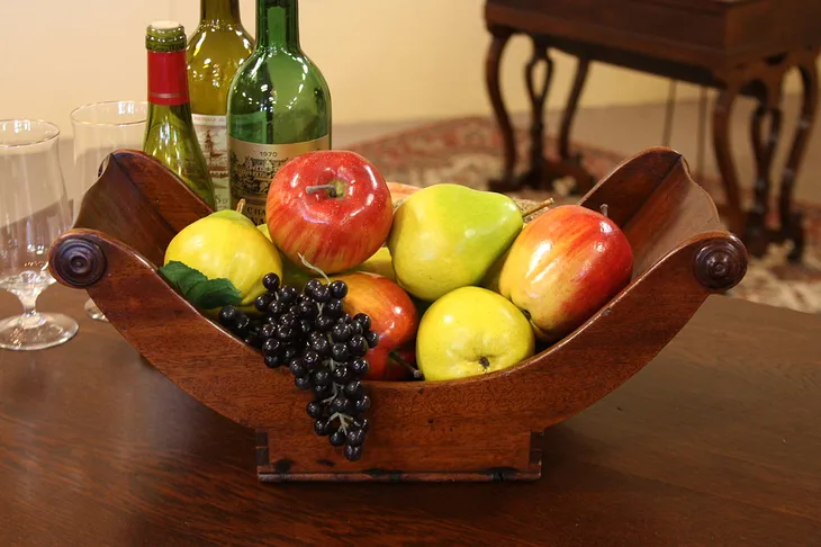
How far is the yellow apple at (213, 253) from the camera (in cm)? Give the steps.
Opposite edges: (183, 298), (261, 231)
True size ≈ 7.8 cm
Apparent size = sqrt((261 - 183)^2 + (298 - 231)^2) = 103 px
Focal length ≈ 1020 px
Depth = focal length * true size / apparent size = 1020 * 7.8 / 103 = 77.2 cm
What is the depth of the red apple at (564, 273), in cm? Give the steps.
Opposite edges: (517, 307), (615, 223)
True size ≈ 9.6 cm
Apparent size = sqrt((615 - 517)^2 + (307 - 223)^2) = 129 px
Depth = focal length * true size / apparent size = 1020 * 9.6 / 129 = 75.9 cm
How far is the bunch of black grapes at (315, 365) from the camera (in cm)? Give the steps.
Opposite edges: (223, 307), (357, 459)
True size ≈ 13.9 cm
Apparent size = sqrt((357 - 223)^2 + (459 - 307)^2) = 203 px
Depth = focal length * true size / apparent size = 1020 * 13.9 / 203 = 69.8 cm
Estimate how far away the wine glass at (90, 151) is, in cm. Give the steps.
Opposite edges: (105, 101), (105, 320)
True size ≈ 21.7 cm
Apparent size = 320 - 101 = 219 px
Depth = focal length * true size / apparent size = 1020 * 21.7 / 219 = 101.1 cm
